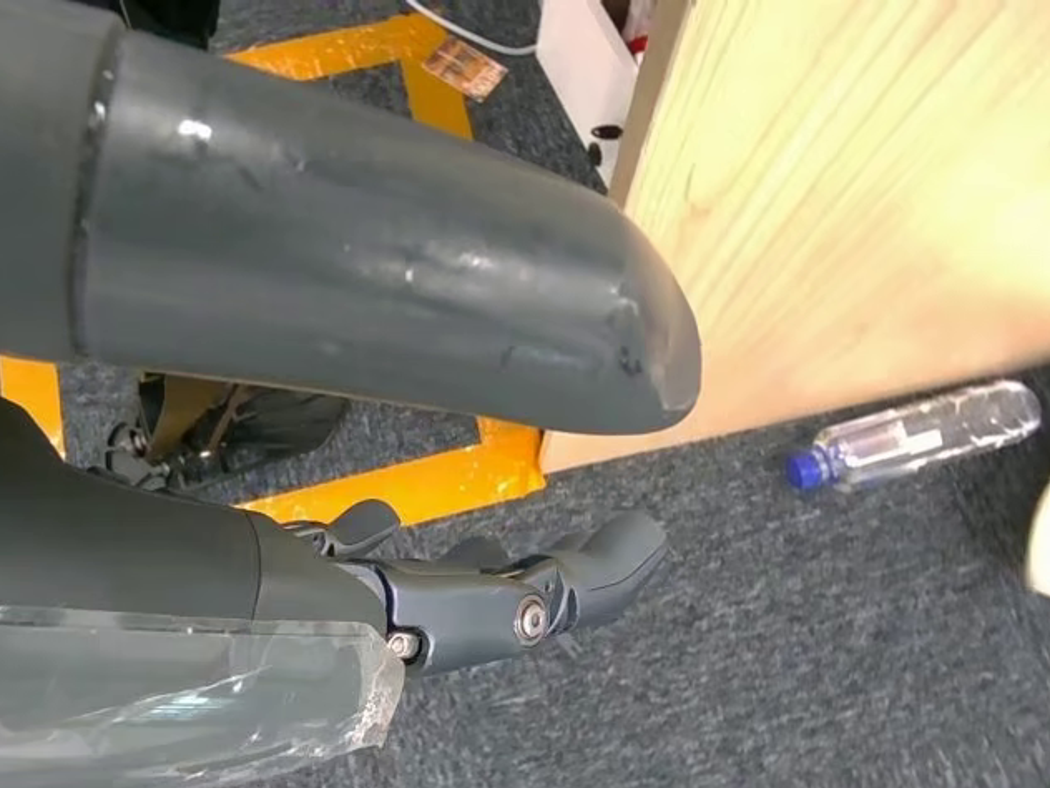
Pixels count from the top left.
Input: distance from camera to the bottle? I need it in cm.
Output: ~60.7 centimetres
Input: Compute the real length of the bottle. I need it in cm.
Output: ~22.7 centimetres
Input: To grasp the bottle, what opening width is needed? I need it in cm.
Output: ~5.5 centimetres
